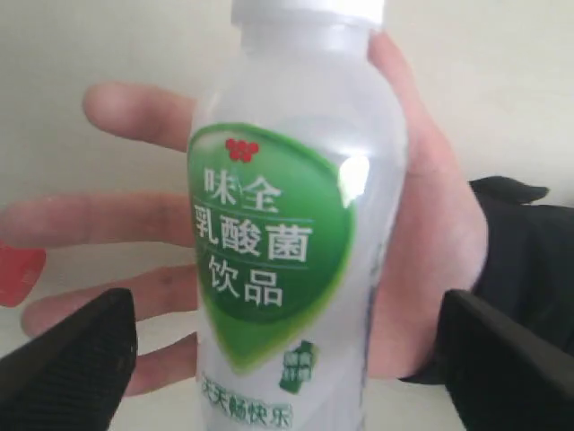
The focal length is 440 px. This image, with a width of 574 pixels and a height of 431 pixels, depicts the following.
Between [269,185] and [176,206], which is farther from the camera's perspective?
[176,206]

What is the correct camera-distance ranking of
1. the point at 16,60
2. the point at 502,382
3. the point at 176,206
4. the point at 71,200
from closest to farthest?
the point at 502,382 < the point at 71,200 < the point at 176,206 < the point at 16,60

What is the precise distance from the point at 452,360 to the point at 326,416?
0.042 meters

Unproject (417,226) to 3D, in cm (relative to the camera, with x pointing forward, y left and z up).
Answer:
(14.4, -4.3, -0.9)

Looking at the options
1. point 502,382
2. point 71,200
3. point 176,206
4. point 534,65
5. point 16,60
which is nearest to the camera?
point 502,382

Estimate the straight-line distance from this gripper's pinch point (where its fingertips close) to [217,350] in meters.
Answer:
0.021

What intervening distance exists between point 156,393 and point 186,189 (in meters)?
0.112

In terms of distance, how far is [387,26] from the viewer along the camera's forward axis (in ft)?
0.750

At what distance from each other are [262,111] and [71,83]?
16.1 centimetres

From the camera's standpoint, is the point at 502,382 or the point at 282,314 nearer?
the point at 502,382

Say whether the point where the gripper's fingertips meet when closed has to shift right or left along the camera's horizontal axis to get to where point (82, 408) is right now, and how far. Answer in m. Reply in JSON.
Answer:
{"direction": "left", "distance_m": 0.036}

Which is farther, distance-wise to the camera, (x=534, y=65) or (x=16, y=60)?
(x=534, y=65)

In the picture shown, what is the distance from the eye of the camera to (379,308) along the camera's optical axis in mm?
158

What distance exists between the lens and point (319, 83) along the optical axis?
0.330ft

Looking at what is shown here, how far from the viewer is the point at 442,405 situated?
0.104 metres

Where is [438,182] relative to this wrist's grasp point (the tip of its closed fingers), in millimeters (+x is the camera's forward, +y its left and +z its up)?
(20, -49, 37)

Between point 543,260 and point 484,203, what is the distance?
2.8 cm

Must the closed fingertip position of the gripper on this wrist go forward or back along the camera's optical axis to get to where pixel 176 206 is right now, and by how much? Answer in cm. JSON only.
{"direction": "forward", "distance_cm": 3.3}

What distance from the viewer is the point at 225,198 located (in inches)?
4.06

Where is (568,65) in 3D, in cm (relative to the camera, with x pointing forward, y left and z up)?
(24.2, -15.3, 7.2)

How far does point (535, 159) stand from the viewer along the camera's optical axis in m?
0.248

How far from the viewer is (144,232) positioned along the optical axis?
14.7cm

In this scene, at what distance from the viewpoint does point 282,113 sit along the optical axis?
9.8cm

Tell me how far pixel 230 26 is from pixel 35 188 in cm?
12.7

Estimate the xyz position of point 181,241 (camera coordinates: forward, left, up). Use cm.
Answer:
(15.8, 3.7, -1.5)

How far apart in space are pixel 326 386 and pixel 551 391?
0.061 metres

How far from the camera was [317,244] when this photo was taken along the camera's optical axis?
0.104 meters
